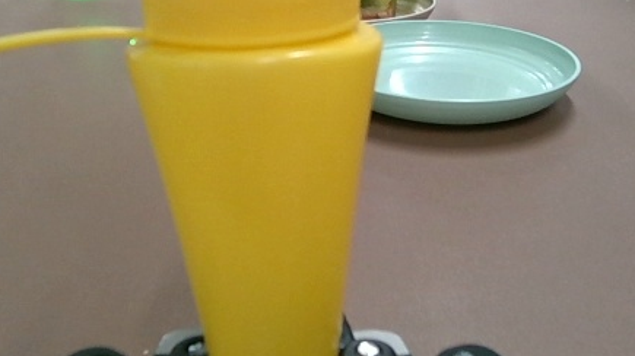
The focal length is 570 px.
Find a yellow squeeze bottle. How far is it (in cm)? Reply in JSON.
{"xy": [253, 62], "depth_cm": 8.1}
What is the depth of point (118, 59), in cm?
50.9
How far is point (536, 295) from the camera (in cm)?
22.9
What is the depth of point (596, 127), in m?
0.375
